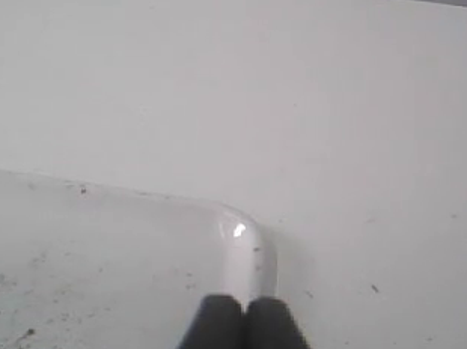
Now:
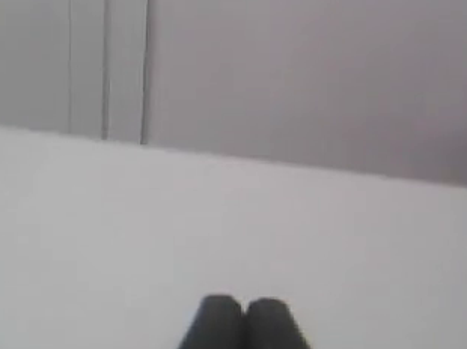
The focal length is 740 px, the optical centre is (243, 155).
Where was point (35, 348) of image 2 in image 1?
[28, 143]
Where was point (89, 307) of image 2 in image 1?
[84, 107]
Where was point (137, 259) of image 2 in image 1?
[133, 63]
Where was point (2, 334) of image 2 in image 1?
out of view
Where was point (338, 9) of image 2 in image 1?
out of view
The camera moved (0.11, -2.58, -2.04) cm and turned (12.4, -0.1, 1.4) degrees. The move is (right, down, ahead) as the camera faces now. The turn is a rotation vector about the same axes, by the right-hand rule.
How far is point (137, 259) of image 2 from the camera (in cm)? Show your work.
Same point in image 1: (133, 63)
Lens distortion: small
Without the rotation = (133, 63) rotated by (-12.4, 0.1, -1.4) degrees = (134, 227)
Disparity in y = 227 - 259 = -32 px
Pixels from centre = 227 - 155 = 72 px
Depth = (focal length · move down - pixels from centre · move ahead) / disparity = (740 · (-2.58) - 72 · (-2.04)) / (-32) = (-1909.2 - (-146.88)) / (-32) = -1762.32 / (-32) = 55.1 cm
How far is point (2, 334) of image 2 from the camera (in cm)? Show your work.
Same point in image 1: out of view, so can't triangulate
Depth ≈ 45.8 cm
